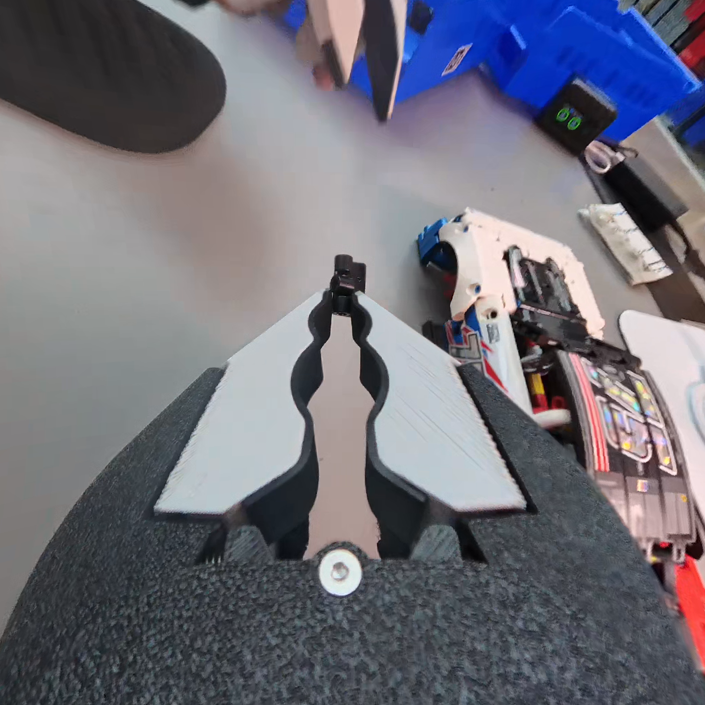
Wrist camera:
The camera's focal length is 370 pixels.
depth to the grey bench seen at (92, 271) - 0.178 m
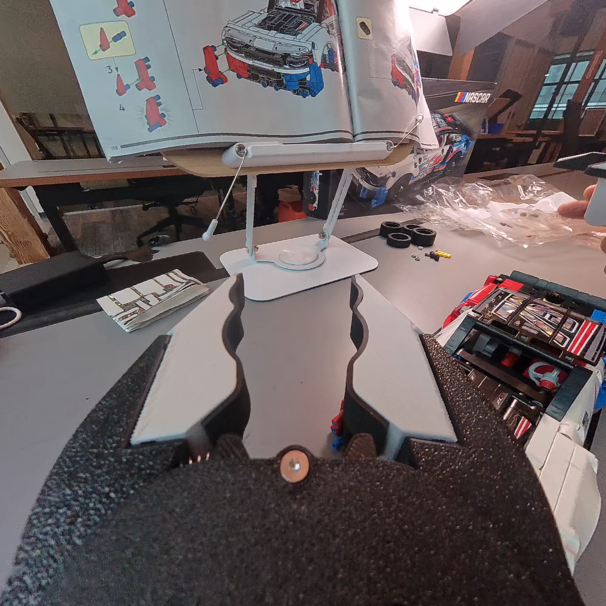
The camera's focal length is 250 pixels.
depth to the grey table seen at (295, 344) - 0.262 m
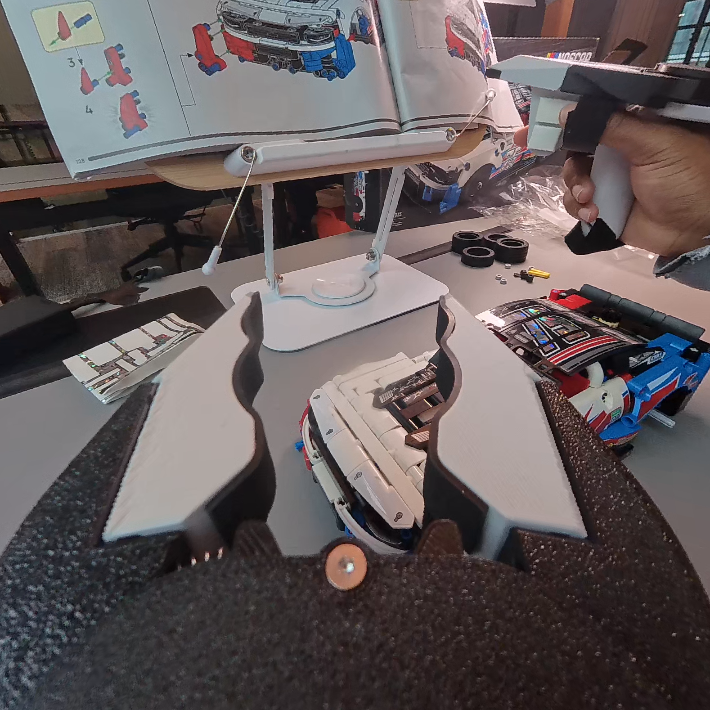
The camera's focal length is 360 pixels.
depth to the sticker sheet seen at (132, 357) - 0.322 m
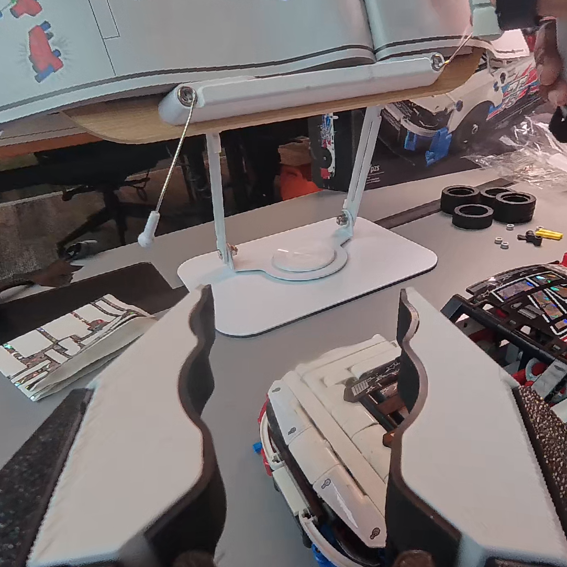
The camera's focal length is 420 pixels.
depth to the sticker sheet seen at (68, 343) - 0.332 m
